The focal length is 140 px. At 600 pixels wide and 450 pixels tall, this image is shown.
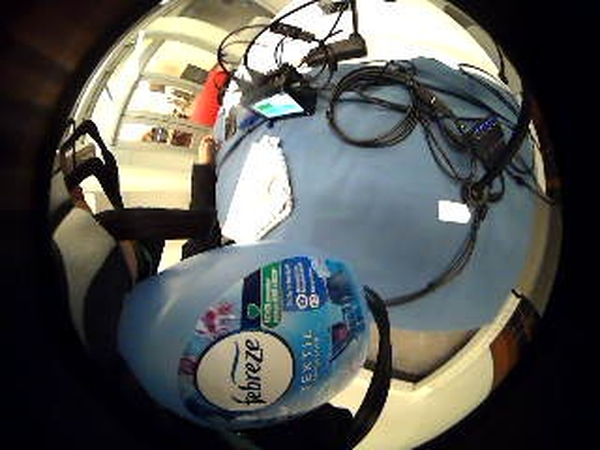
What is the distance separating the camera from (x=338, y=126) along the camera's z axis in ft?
0.707

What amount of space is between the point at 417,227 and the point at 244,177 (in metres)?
0.362

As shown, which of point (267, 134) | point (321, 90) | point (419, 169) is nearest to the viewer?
point (419, 169)

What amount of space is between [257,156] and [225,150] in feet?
0.824

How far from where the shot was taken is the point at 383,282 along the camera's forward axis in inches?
7.69

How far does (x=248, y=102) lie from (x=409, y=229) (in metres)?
0.357

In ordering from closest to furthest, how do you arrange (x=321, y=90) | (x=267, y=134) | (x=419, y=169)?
(x=419, y=169)
(x=321, y=90)
(x=267, y=134)

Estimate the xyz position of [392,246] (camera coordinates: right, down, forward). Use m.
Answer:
(0.131, 0.044, 0.186)

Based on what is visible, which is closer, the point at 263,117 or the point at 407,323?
the point at 407,323

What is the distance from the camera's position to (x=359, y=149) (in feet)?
0.668

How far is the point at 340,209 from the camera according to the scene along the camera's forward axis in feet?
0.750

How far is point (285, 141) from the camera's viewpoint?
0.935 feet

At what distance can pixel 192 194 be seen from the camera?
16.72 inches

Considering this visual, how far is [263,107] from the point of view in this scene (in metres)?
0.234

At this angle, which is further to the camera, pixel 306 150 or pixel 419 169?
pixel 306 150

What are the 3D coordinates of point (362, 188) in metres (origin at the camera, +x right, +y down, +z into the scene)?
(0.090, -0.044, 0.207)

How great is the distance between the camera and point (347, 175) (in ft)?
0.714

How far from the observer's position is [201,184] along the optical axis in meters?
0.428

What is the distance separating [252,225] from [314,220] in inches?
5.99

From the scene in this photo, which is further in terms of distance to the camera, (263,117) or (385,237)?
(263,117)

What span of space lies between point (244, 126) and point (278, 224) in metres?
0.319

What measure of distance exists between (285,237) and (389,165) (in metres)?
0.233

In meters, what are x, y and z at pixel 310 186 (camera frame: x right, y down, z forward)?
(0.011, -0.056, 0.258)
